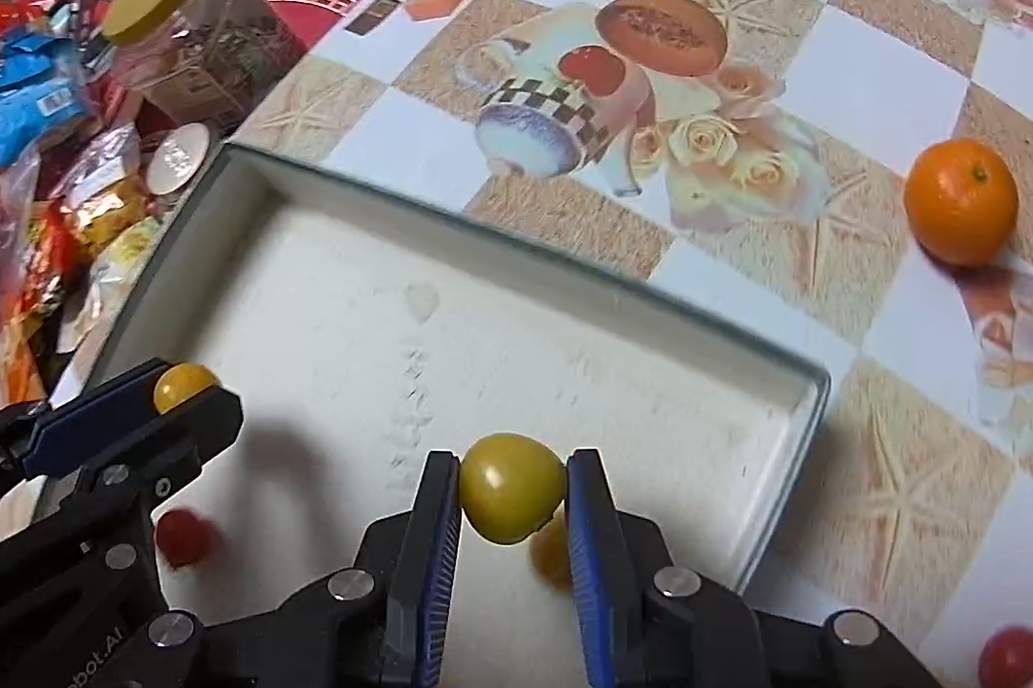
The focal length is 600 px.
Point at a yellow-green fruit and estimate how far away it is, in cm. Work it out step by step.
Position in the image: (510, 474)
Edges: (470, 523), (546, 447)
Span in pixels = √((546 − 470)² + (523 − 447)²) = 107 px
Actual span ≈ 2.1 cm
Depth = focal length × actual span / span in pixels = 600 × 2.1 / 107 = 11.8 cm
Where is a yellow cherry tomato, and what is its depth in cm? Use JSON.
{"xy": [181, 383], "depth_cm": 15.2}
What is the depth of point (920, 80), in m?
0.171
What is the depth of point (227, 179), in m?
0.202
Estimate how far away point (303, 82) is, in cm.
24.5
